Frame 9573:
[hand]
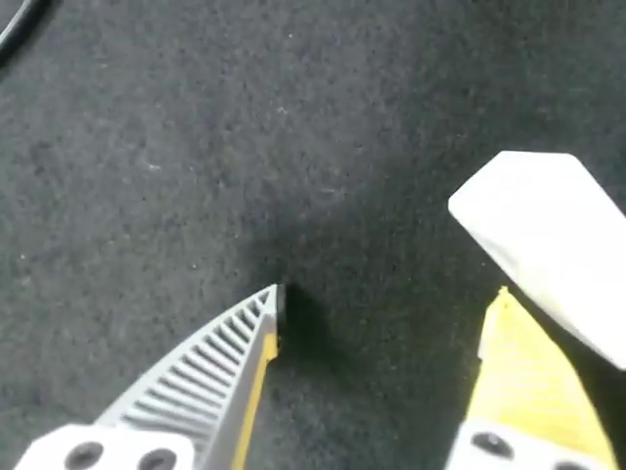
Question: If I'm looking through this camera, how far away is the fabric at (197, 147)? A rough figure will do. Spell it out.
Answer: fourteen centimetres

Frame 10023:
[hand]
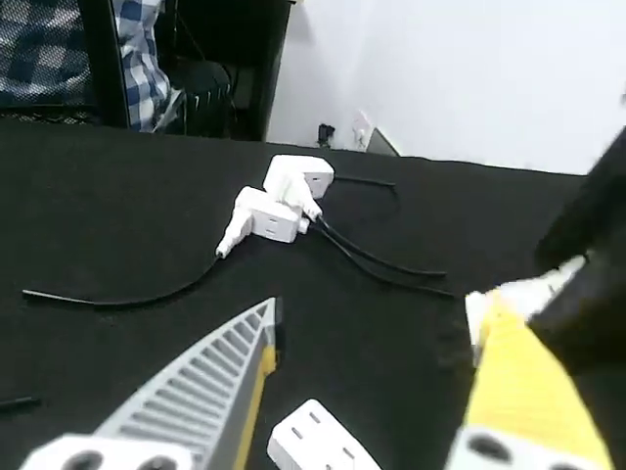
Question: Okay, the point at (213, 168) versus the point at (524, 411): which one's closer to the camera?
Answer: the point at (524, 411)

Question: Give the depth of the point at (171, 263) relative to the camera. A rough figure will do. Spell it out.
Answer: twenty-six centimetres

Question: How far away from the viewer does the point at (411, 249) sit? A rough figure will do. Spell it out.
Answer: thirty-one centimetres

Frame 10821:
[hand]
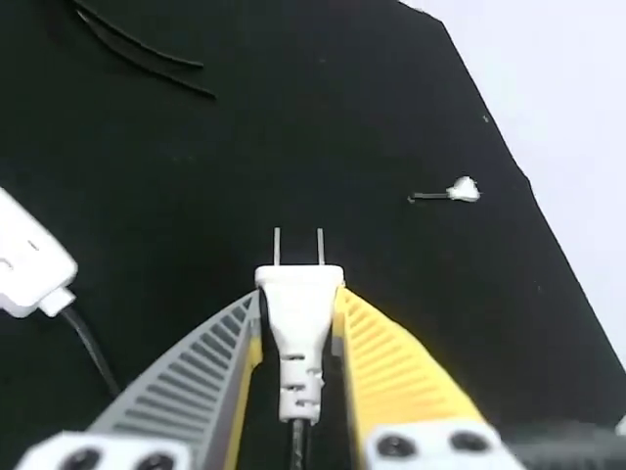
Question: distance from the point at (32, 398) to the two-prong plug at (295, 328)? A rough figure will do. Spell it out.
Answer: fourteen centimetres

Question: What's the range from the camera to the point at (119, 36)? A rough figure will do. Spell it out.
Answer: twenty-nine centimetres

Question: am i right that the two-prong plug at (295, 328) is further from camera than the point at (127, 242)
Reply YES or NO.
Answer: NO

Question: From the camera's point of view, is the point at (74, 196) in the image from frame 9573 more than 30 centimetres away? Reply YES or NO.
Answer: NO

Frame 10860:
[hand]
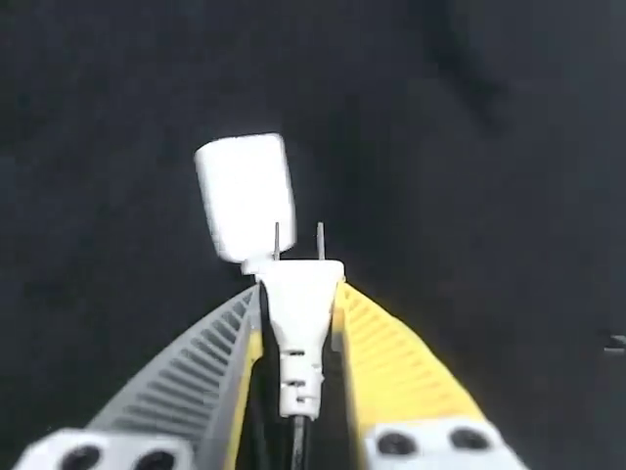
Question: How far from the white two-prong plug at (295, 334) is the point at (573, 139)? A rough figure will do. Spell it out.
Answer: twenty-eight centimetres

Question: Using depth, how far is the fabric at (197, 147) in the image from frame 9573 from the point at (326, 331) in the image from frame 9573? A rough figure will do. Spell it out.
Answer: seven centimetres

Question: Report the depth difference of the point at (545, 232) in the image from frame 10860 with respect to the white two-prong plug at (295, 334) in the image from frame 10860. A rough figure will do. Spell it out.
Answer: eighteen centimetres

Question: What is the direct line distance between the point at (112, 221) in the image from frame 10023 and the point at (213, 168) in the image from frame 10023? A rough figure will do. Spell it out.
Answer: nine centimetres

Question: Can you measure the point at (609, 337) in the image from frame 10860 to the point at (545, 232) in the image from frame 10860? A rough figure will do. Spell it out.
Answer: twelve centimetres

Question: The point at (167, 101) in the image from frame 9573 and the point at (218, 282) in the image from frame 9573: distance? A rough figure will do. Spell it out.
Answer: six centimetres

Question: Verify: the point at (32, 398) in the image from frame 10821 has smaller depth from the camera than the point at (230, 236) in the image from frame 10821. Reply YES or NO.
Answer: YES

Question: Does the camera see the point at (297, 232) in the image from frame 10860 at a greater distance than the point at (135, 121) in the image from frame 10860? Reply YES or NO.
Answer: YES

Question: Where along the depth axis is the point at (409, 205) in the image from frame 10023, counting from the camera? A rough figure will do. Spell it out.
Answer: thirty-five centimetres

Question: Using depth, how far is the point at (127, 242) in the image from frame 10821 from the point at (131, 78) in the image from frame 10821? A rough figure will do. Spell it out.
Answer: eleven centimetres

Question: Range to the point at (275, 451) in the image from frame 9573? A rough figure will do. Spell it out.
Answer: thirteen centimetres

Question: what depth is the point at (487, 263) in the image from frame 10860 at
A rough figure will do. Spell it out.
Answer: twenty-eight centimetres

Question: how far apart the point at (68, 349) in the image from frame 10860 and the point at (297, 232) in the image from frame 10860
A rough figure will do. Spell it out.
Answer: eleven centimetres

